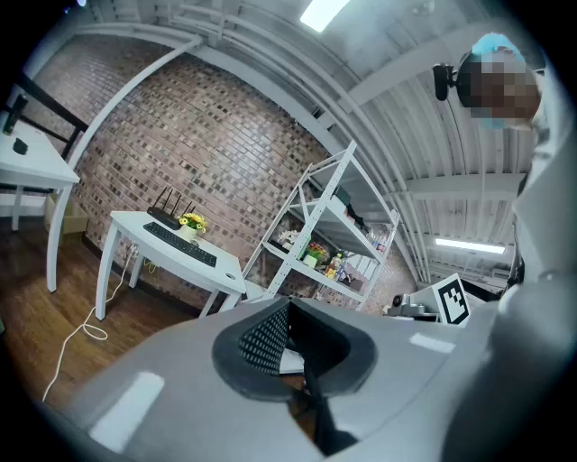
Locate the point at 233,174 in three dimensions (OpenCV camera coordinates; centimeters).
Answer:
(-47.8, -50.3, 114.1)

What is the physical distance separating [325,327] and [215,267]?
0.77 metres

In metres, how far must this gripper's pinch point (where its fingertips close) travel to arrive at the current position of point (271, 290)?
0.67

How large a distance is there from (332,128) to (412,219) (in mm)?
2296

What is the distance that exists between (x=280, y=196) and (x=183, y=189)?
899 mm

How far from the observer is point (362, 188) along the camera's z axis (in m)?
1.09

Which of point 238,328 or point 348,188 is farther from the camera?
point 348,188

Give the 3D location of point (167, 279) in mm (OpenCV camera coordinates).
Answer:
(-1079, 446, 957)

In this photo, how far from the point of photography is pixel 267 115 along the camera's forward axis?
3.921 ft

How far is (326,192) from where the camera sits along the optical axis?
2.631 feet

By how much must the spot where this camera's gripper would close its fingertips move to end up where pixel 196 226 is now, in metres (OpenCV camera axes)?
(-0.652, -0.082, 0.755)

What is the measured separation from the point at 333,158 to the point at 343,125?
690mm

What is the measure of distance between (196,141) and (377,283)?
3.64m

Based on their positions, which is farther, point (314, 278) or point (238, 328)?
point (314, 278)

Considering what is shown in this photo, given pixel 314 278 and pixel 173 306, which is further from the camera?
pixel 173 306

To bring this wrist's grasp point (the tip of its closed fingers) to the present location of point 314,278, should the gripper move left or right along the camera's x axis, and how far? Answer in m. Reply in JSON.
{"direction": "right", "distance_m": 0.157}

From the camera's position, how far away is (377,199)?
1.06 meters

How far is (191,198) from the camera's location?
1.01 meters

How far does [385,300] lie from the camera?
2753mm

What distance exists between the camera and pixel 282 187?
134.2 centimetres

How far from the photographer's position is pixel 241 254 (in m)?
1.23

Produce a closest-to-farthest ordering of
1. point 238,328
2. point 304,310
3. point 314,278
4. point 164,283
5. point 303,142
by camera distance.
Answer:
point 238,328 < point 304,310 < point 314,278 < point 164,283 < point 303,142

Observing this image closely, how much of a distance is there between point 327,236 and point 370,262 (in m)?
1.24

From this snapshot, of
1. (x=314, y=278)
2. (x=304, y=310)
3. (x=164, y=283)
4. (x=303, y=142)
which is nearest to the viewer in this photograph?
(x=304, y=310)

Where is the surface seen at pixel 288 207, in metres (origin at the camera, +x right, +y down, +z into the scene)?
(0.021, -0.214, 1.310)

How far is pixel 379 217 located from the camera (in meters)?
1.29

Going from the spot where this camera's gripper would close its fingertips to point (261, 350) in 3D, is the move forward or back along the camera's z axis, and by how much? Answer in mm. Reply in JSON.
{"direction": "back", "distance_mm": 44}
